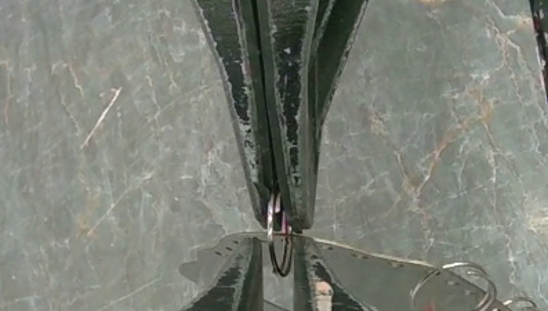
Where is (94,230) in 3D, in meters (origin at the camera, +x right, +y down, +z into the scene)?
(-0.162, 0.068, 0.540)

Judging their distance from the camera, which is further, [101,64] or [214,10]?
[101,64]

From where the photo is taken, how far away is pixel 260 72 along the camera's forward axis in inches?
5.16

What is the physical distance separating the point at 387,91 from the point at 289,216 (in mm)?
334

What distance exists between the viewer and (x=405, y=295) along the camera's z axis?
1.333ft

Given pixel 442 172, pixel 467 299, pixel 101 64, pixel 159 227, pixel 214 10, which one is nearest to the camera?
pixel 214 10

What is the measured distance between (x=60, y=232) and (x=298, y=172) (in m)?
0.47

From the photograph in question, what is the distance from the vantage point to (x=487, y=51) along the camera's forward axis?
17.08 inches

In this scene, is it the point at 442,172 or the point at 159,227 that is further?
the point at 159,227

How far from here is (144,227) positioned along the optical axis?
0.52m

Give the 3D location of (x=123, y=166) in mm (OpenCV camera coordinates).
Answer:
(-137, 10, 548)

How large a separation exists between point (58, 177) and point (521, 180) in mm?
416

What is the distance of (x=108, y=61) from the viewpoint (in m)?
0.60

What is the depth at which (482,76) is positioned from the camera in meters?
0.43

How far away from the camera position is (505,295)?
37.9cm

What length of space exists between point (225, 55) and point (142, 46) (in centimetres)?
47.7

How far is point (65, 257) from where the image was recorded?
0.55 metres

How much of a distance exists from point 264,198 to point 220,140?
37.5 centimetres

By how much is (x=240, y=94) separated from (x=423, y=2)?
0.38 m

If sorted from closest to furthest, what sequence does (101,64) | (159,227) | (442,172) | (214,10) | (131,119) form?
(214,10) → (442,172) → (159,227) → (131,119) → (101,64)

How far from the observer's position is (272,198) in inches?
5.50

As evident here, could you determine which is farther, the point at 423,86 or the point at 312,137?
the point at 423,86

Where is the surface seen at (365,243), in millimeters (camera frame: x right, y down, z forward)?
(66, 64, 429)
